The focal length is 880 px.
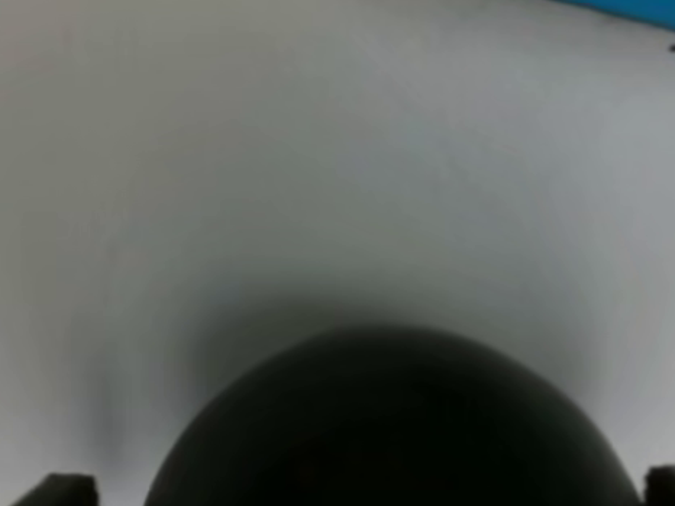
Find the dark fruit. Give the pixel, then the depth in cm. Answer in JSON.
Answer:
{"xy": [386, 484], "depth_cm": 8.3}

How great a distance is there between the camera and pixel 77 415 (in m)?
0.13

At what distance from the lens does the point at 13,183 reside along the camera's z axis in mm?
113

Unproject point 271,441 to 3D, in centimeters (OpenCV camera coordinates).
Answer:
(-0.7, 1.9, 8.9)

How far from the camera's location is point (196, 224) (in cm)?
12.1

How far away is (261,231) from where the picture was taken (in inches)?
4.90

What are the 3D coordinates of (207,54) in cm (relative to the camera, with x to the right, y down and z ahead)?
(-1.7, -2.6, 11.6)

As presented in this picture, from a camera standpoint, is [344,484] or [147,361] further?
[147,361]

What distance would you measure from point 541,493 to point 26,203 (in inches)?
2.86

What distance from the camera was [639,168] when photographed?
12.7cm

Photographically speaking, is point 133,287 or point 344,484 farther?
point 133,287

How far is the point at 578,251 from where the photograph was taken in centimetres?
13.1

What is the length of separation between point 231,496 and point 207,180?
48mm

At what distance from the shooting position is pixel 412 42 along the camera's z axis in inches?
4.70

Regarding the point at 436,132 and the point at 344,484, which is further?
the point at 436,132

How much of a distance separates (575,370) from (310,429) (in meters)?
0.06

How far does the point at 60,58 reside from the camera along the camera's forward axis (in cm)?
10.8
